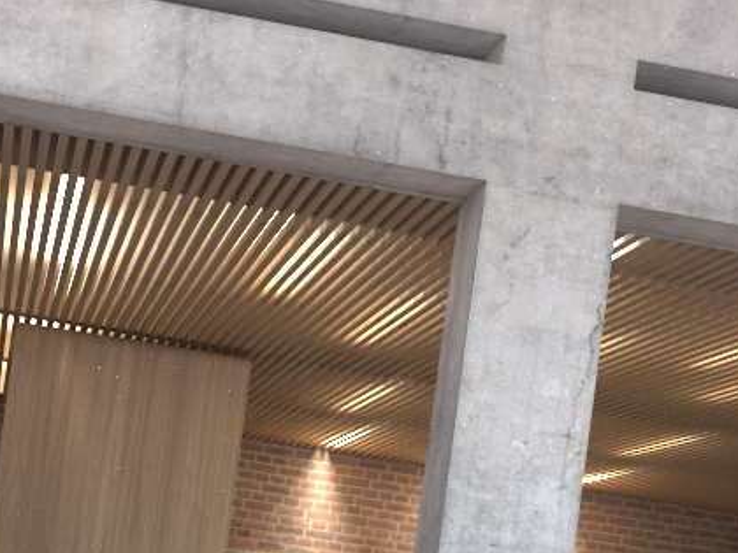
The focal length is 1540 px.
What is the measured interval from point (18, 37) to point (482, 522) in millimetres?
2467

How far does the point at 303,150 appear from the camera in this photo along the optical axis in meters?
6.02

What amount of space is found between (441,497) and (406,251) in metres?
1.70

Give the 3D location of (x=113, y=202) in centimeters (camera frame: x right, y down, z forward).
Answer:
(-113, -33, 695)

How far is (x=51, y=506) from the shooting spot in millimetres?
9266

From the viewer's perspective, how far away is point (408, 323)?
8618 millimetres

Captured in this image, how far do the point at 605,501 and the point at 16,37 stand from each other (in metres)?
9.73

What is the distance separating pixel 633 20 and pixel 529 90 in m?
0.50

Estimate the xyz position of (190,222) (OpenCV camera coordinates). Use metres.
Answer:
(-0.80, -0.25, 7.12)

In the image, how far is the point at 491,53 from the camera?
21.1ft

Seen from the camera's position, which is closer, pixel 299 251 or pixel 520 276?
pixel 520 276

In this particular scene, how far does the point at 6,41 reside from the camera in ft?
19.0

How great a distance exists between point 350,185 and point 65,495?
380cm

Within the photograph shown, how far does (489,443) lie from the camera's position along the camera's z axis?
5.93 metres

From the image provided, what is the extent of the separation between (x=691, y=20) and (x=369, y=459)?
7.98 metres

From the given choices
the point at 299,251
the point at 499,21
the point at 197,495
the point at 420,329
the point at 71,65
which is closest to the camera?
the point at 71,65

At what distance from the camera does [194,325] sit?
30.8ft

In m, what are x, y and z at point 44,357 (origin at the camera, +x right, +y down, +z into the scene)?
(-1.98, 0.46, 9.46)

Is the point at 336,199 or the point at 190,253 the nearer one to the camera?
the point at 336,199

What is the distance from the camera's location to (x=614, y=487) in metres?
14.0

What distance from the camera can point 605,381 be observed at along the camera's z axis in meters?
9.54

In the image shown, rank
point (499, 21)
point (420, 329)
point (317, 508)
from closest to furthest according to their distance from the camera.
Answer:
point (499, 21)
point (420, 329)
point (317, 508)

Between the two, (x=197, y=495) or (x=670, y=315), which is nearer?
(x=670, y=315)
